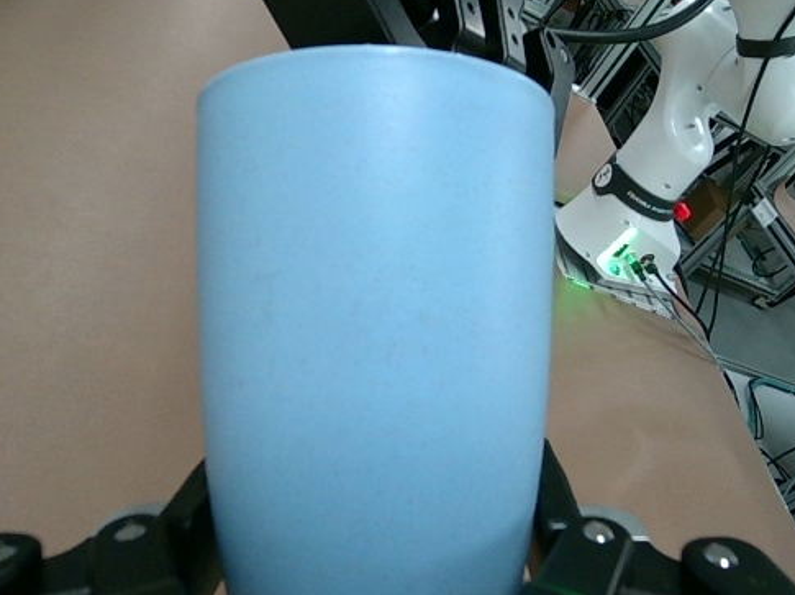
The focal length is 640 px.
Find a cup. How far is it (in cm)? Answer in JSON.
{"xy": [372, 315], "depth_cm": 10.2}
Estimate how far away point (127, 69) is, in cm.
80.2
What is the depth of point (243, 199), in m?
0.107
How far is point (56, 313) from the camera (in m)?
0.515
